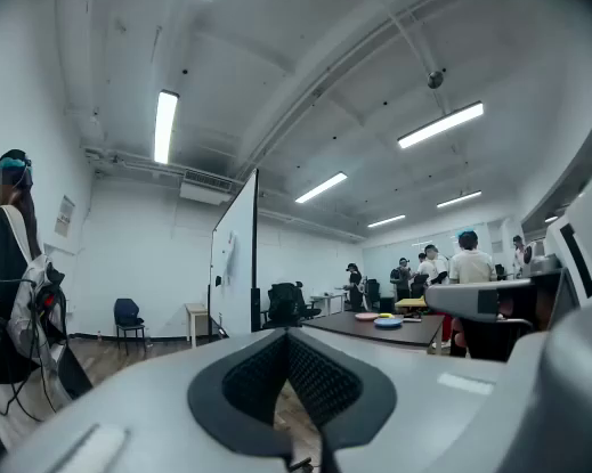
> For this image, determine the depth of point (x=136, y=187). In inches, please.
100.2
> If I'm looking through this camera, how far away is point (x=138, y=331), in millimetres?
2030
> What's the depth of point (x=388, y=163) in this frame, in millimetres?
3476
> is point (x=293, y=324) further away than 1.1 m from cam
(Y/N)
Y
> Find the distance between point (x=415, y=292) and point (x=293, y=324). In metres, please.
2.503
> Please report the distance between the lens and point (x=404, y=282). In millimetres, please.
4159
